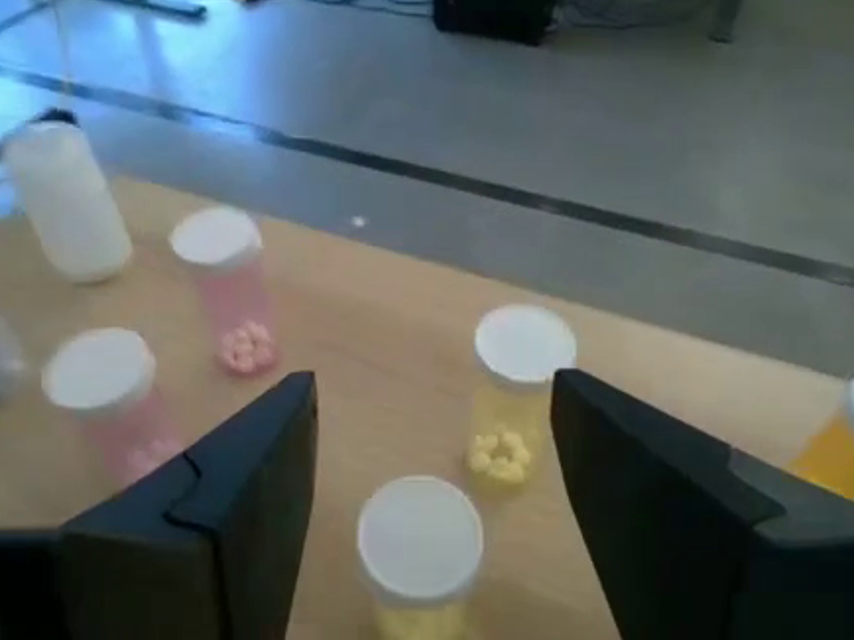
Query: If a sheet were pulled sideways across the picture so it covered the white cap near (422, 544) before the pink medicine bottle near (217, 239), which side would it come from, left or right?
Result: right
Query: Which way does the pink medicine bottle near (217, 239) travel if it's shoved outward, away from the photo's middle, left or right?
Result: left
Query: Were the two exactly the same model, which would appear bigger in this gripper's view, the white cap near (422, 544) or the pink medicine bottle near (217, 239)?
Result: the white cap
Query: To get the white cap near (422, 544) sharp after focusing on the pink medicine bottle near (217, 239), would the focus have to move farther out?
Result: no
